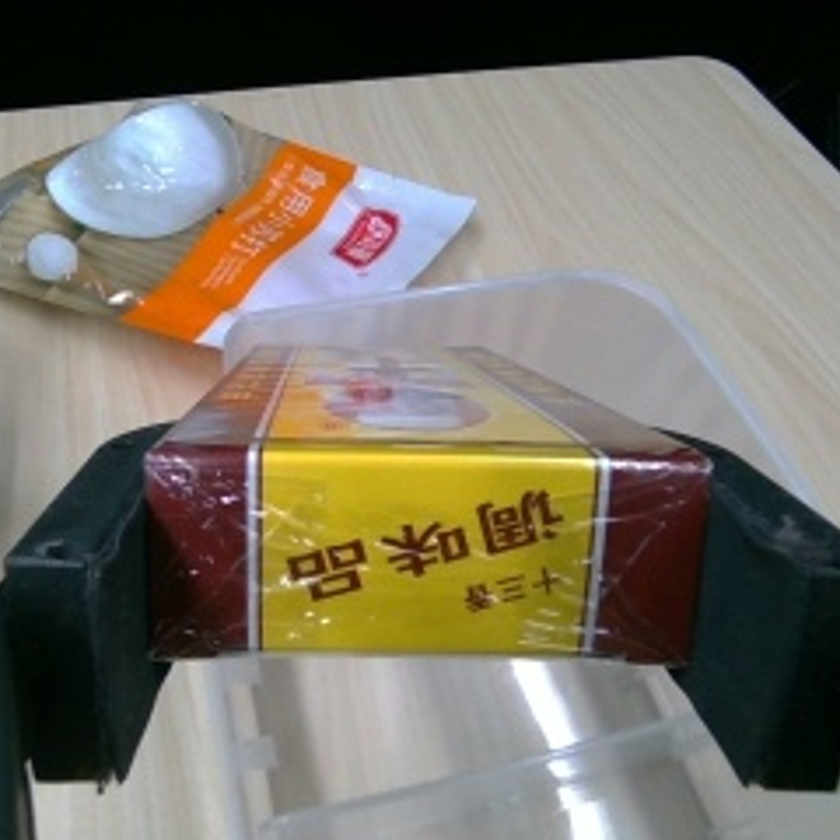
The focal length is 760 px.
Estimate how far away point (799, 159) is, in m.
0.430
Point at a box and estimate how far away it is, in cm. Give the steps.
Pixel: (411, 505)
Edges: (148, 499), (704, 507)
Apparent size = √((704 - 148)² + (507 - 499)²) = 556 px
Actual size ≈ 5.7 cm
Distance from the camera = focal length · actual size / apparent size = 760 · 5.7 / 556 = 7.8 cm
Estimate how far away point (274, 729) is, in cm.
23.1
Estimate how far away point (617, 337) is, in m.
0.230
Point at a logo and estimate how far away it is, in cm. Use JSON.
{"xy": [372, 236], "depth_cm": 35.1}
